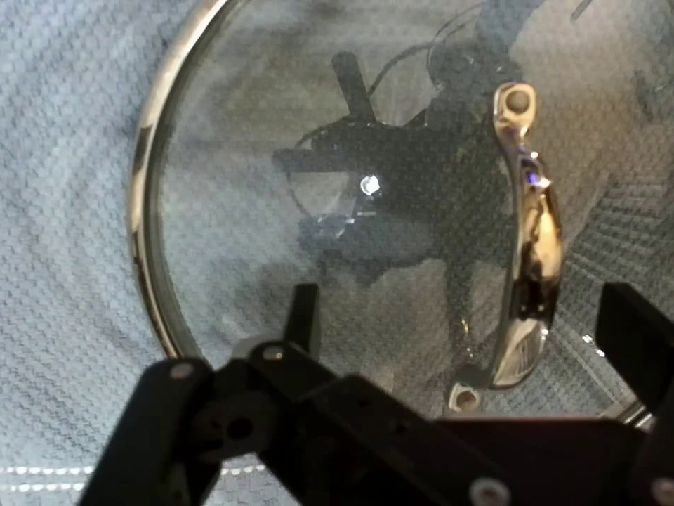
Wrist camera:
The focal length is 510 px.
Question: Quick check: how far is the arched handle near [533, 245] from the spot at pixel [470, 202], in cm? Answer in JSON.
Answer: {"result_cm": 6.7}

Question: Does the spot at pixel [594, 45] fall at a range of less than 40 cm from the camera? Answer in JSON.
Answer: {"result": true}

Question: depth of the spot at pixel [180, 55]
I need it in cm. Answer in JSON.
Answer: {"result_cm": 17.6}

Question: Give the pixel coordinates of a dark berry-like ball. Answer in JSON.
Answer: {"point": null}

